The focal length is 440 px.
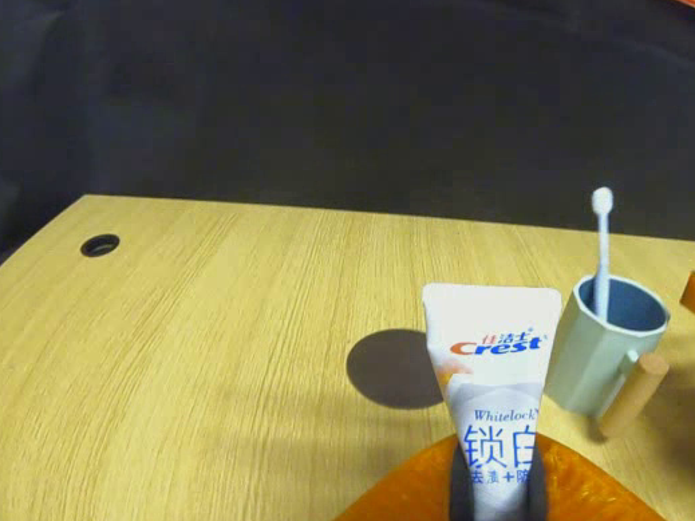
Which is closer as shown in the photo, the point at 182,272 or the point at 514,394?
the point at 514,394

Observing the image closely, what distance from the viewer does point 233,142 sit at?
0.669 meters

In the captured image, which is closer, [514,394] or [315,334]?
[514,394]

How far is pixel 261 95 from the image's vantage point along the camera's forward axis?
60.8 centimetres

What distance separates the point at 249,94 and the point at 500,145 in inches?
15.77

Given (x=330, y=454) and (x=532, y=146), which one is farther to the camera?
(x=532, y=146)

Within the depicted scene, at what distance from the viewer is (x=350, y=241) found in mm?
658

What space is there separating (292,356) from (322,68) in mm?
439

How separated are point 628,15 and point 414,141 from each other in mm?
396

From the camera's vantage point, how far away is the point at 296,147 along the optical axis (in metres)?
0.665

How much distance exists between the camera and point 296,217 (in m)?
0.711

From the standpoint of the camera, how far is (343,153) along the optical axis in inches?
26.05

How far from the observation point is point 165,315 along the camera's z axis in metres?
0.516

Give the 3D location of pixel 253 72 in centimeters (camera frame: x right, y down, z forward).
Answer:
(-16.2, -30.7, 58.1)

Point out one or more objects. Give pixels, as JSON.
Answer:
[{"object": "pale-blue cup", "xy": [605, 342]}]

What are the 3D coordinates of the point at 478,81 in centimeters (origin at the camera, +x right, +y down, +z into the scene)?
(17.2, -29.7, 54.9)

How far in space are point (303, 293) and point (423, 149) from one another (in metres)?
0.309

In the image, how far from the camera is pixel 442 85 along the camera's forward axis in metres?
0.562
